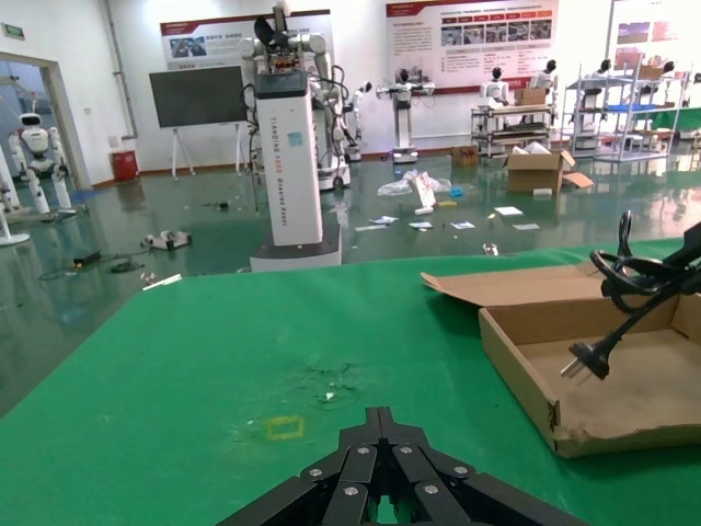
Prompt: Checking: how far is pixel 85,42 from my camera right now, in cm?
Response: 551.6 centimeters

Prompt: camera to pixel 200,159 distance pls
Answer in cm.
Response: 629.1 centimeters

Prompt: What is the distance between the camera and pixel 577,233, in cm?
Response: 306.0 centimeters

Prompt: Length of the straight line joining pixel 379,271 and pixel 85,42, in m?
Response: 6.525 meters

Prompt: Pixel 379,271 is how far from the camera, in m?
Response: 0.774 meters

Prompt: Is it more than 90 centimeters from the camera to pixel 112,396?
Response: nope

